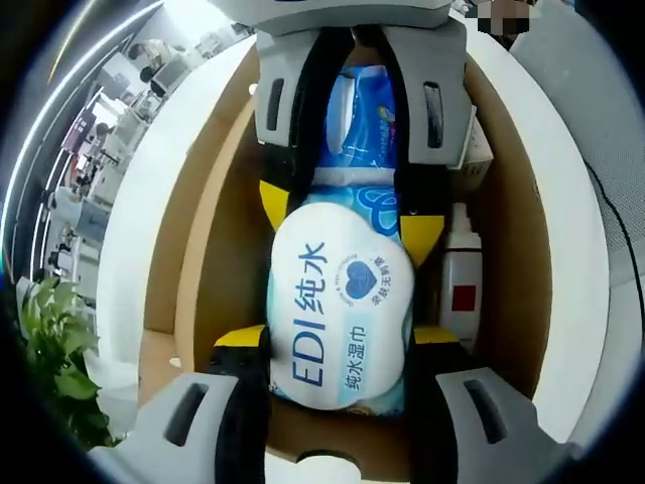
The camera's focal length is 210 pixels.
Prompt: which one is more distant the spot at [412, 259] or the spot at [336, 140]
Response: the spot at [336, 140]

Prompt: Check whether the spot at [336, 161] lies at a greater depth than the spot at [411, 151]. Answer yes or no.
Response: yes

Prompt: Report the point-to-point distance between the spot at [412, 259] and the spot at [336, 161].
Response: about 0.072 meters

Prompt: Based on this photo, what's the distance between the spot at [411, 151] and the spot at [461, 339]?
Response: about 0.107 meters

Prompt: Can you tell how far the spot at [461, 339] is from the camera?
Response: about 0.098 meters

